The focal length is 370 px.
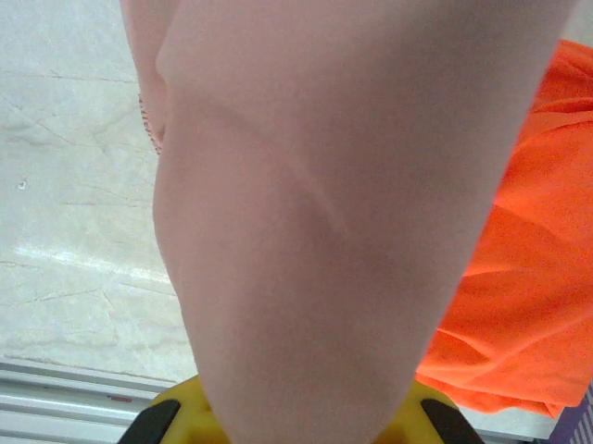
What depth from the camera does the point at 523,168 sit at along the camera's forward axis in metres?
0.23

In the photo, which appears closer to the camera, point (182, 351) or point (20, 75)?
point (20, 75)

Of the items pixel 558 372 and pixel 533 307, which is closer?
pixel 533 307

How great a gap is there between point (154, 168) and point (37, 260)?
5.10 inches

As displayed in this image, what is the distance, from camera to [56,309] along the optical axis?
1.054 ft

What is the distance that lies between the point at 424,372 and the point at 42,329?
1.101ft

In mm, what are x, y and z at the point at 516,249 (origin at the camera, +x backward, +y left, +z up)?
(-261, -162, -19)

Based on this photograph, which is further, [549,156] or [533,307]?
[533,307]

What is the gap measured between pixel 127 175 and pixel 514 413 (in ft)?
1.57

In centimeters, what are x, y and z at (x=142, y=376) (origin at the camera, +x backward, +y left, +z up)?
(-34.7, 14.4, -14.8)

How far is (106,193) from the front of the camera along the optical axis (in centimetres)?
30.1

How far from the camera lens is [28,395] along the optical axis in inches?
13.23

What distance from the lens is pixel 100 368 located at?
13.40 inches

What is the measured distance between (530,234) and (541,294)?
51 mm

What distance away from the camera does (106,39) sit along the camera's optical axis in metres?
0.27

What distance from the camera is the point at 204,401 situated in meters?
0.06

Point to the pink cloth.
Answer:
(343, 213)

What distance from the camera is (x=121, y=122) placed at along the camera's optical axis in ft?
0.95
